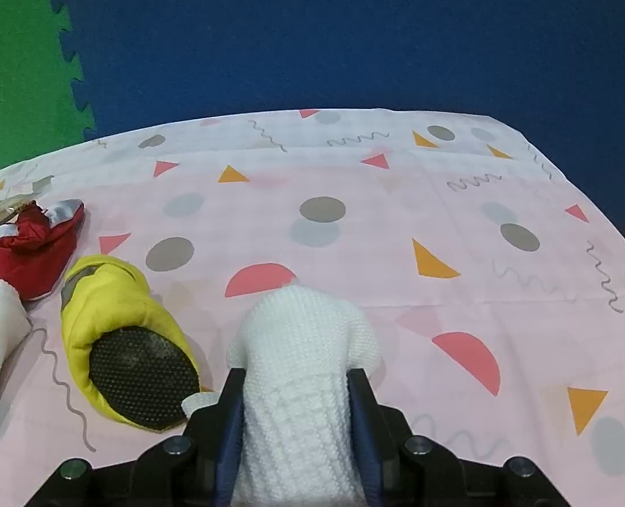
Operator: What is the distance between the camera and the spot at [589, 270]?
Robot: 19.5 centimetres
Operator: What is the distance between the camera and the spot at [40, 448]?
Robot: 10.6 centimetres
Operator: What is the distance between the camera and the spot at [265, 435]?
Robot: 9.1 centimetres
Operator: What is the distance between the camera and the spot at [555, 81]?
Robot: 36.5 centimetres
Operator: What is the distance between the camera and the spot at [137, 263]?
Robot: 20.0 centimetres
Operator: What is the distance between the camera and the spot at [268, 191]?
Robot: 25.7 centimetres
